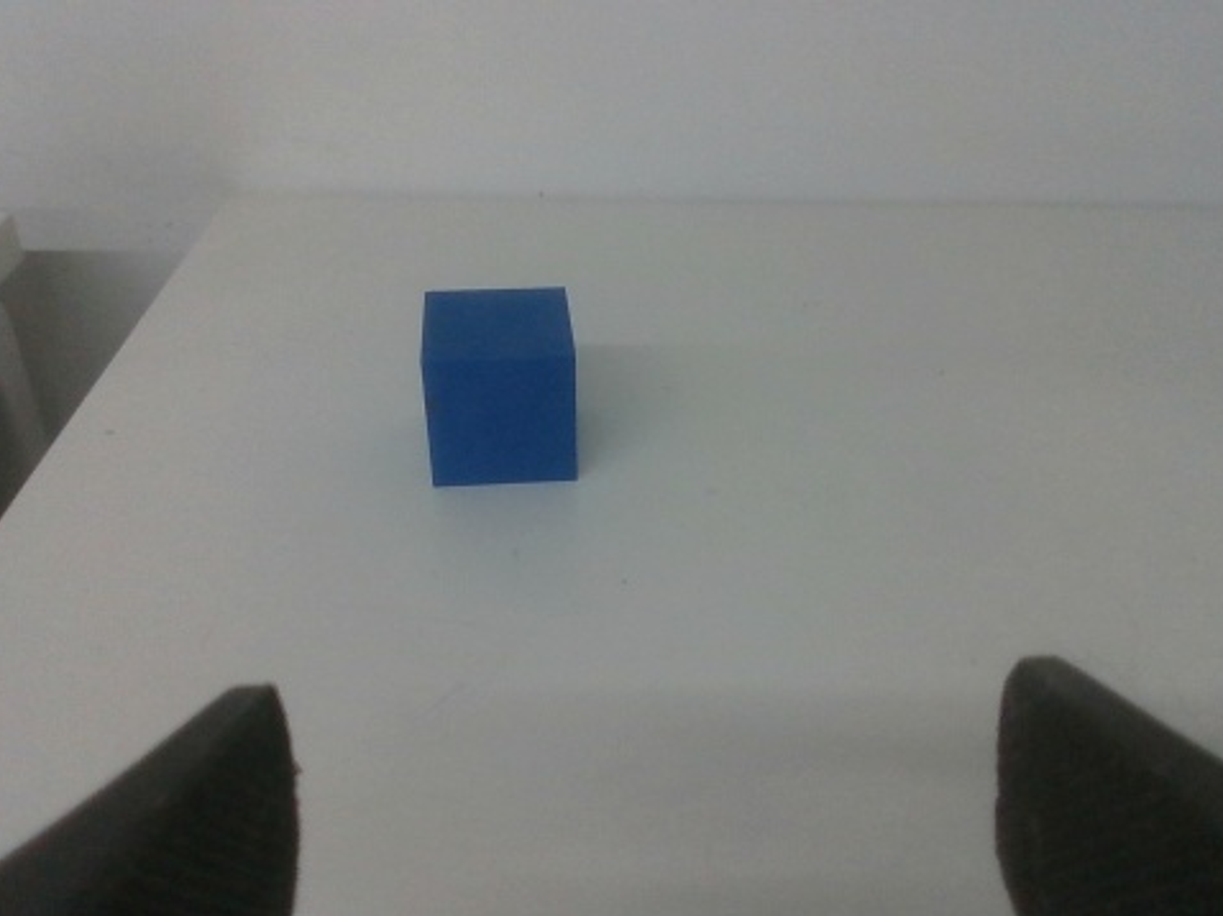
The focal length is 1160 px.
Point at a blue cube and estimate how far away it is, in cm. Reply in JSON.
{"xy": [497, 336], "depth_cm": 38.3}
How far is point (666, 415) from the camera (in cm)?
44.5
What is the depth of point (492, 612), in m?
0.350
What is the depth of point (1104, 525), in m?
0.386
